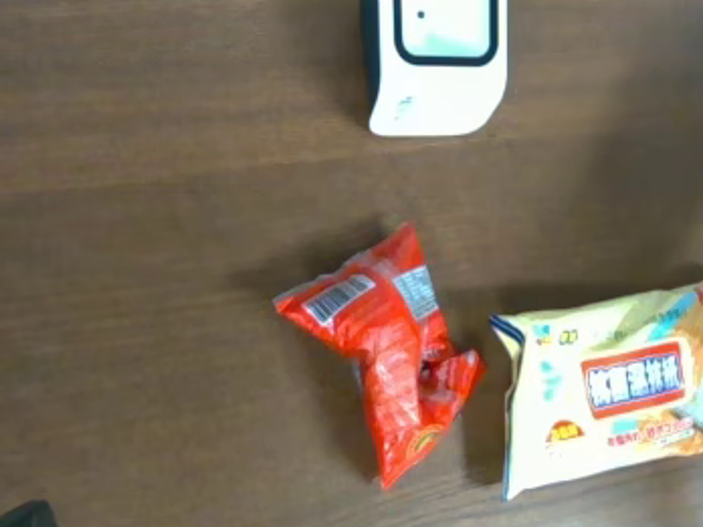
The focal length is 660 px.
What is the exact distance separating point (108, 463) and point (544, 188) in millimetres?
368

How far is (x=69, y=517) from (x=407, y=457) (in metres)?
0.208

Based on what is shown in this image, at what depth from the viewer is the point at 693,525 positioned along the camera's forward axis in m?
0.478

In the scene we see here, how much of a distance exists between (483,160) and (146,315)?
27.0 cm

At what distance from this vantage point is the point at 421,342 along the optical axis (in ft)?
1.378

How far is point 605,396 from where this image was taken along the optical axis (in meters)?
0.436

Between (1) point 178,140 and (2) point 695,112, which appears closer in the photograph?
(1) point 178,140

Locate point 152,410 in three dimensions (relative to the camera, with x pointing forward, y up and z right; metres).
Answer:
(0.418, -0.094, -0.125)

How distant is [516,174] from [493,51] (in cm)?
10.3

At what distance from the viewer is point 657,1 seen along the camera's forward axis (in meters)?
0.575

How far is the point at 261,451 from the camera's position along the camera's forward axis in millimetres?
426

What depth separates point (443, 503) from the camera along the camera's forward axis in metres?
0.443

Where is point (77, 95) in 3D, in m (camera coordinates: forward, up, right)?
(0.451, 0.110, -0.180)

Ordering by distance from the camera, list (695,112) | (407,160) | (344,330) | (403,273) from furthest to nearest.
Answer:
(695,112)
(407,160)
(403,273)
(344,330)

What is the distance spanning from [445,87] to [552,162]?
0.130 metres

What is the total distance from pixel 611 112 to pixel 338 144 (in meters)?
0.236

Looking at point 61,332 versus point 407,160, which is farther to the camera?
point 407,160

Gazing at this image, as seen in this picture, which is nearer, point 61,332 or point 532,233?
point 61,332

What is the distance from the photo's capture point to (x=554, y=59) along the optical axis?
1.765 feet

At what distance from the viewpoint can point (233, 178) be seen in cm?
46.1

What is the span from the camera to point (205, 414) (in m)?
0.424

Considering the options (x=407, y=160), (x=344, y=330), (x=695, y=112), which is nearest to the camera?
(x=344, y=330)

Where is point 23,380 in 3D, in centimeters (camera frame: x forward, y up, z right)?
(40.7, -7.2, -19.9)
